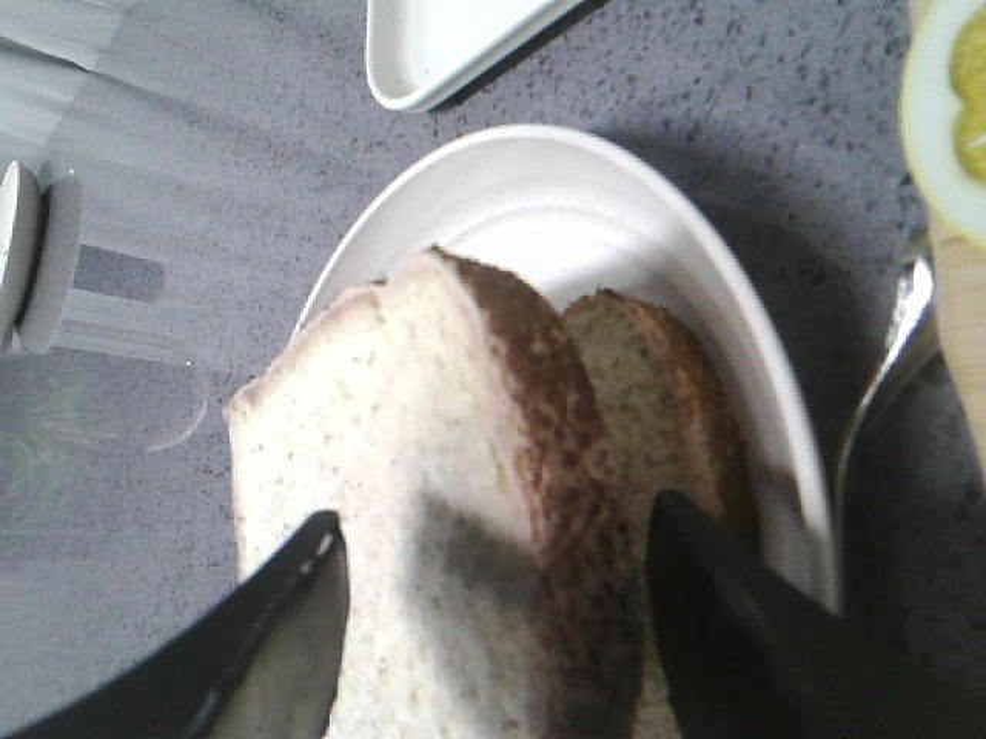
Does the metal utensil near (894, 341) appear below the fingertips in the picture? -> No.
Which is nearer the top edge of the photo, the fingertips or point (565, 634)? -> The fingertips.
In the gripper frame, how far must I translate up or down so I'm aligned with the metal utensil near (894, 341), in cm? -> Up by 3.1 centimeters.
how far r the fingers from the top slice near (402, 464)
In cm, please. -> Approx. 2.5 centimeters.
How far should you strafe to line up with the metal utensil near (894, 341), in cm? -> Right by 6.0 centimeters.
